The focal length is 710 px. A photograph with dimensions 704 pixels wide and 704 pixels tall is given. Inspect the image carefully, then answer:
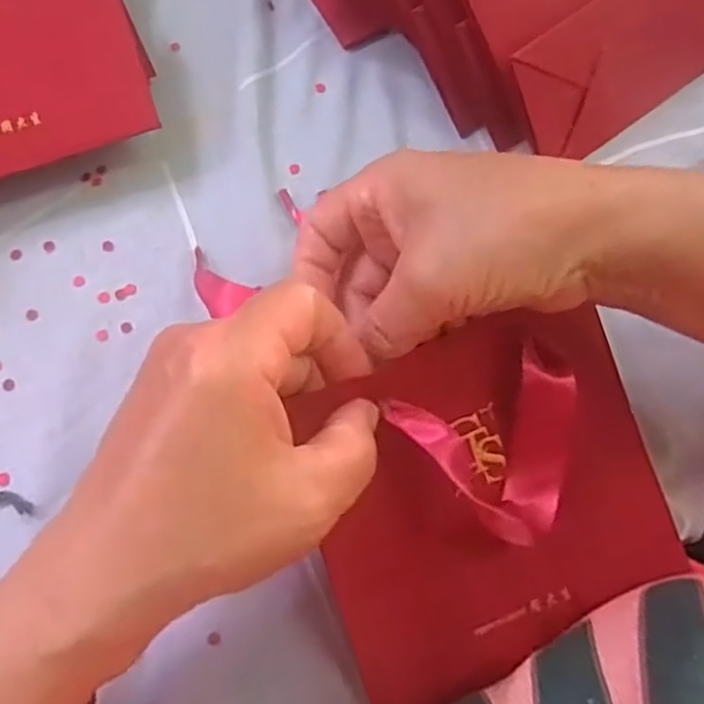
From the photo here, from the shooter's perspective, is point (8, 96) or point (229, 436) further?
point (8, 96)

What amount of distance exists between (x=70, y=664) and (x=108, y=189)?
219mm

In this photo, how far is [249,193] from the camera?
339 millimetres

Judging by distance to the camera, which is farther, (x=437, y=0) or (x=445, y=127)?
(x=445, y=127)

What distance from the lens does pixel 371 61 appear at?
1.182 feet

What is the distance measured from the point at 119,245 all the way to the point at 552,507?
0.223 m

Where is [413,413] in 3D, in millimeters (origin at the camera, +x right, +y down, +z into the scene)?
(22, 21, 269)

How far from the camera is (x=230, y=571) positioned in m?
0.205

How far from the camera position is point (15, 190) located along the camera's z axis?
0.343 m

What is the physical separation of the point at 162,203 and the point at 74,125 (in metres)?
0.054

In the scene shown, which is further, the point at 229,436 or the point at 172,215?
the point at 172,215

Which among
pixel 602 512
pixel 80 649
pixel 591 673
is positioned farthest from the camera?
pixel 602 512

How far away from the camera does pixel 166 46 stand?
1.174 ft

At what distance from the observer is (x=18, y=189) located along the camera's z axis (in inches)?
13.50

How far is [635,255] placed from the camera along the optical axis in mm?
229

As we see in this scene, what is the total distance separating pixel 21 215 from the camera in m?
0.339

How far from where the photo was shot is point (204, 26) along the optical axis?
0.359 meters

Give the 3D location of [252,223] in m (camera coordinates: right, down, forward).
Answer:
(-0.049, -0.063, 0.336)

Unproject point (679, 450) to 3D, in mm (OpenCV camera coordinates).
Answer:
(142, 40, 323)

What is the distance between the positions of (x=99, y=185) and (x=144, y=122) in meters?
0.043

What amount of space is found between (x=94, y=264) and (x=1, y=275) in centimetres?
4.3

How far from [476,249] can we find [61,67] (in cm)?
21.9

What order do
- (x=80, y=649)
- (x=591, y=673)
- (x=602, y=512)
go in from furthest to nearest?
(x=602, y=512) > (x=591, y=673) > (x=80, y=649)
